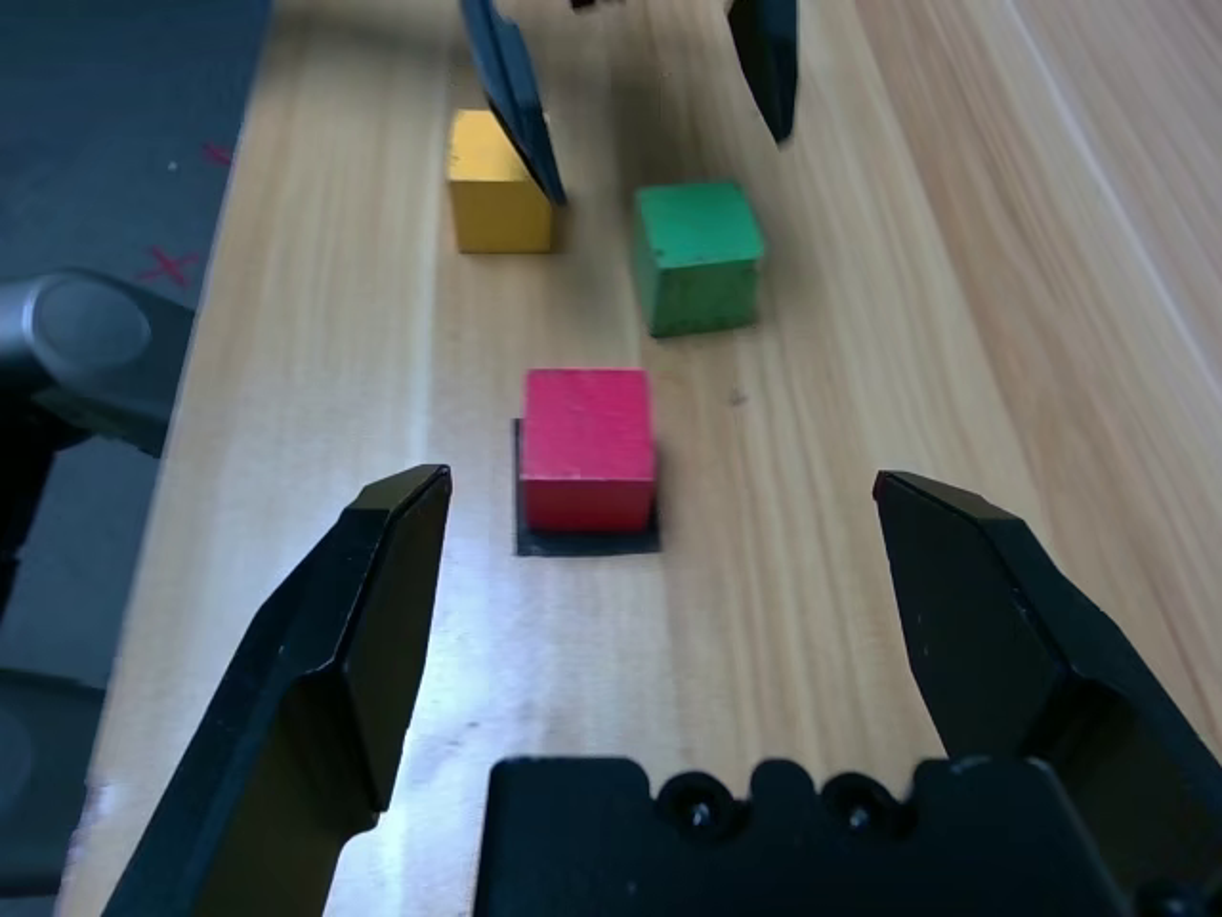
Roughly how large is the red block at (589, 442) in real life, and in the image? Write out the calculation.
Actual size ≈ 5.4 cm
Edge pixels: (589, 369), (589, 532)
Apparent size = 532 - 369 = 163 px
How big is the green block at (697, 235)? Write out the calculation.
Actual size ≈ 5.6 cm
Edge pixels: (694, 184), (703, 330)
Apparent size = √((703 - 694)² + (330 - 184)²) = 146 px
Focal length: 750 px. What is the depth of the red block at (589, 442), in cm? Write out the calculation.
Distance from the camera = focal length × actual size / apparent size = 750 × 5.4 / 163 = 24.8 cm
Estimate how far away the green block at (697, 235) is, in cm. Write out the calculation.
Distance from the camera = focal length × actual size / apparent size = 750 × 5.6 / 146 = 28.8 cm
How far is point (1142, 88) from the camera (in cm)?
38.3
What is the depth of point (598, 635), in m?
0.242
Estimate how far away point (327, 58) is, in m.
0.378
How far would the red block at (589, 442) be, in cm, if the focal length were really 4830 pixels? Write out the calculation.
Distance from the camera = focal length × actual size / apparent size = 4830 × 5.4 / 163 = 160.0 cm
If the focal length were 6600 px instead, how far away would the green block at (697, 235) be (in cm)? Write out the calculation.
Distance from the camera = focal length × actual size / apparent size = 6600 × 5.6 / 146 = 253.2 cm
